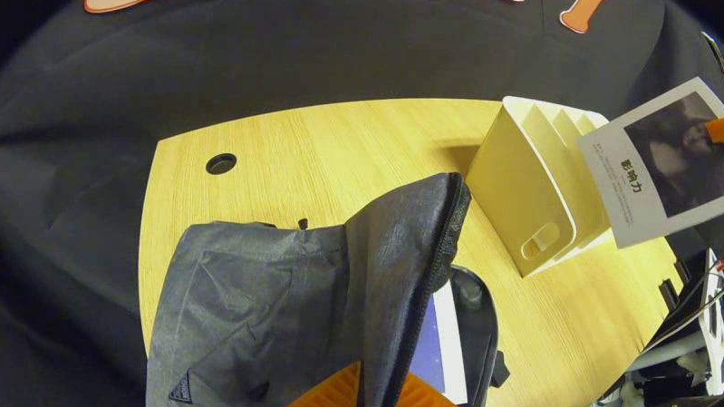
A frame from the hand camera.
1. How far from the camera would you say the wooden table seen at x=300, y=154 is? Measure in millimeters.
Around 504 mm
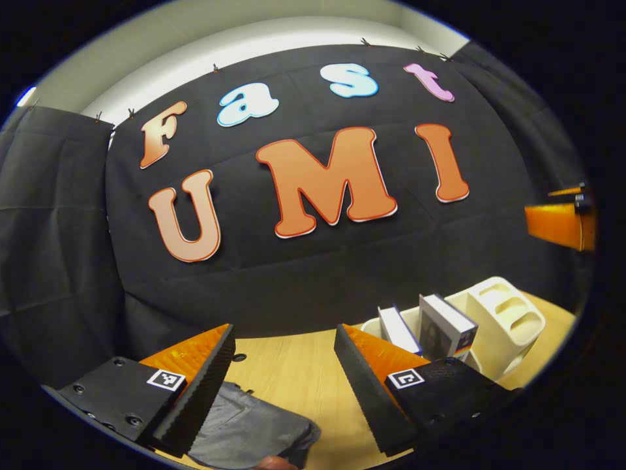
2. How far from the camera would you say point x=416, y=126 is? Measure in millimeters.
Around 501 mm
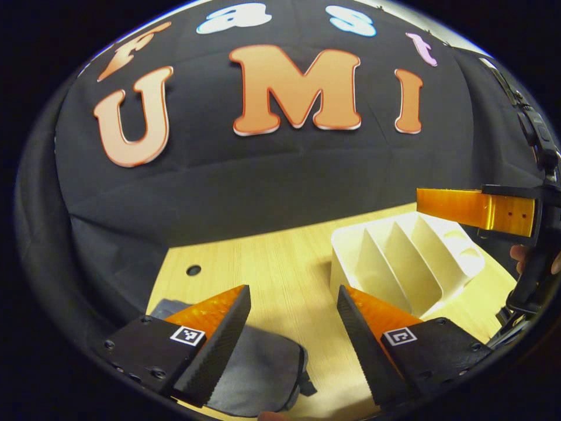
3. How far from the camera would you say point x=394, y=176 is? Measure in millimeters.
Around 585 mm
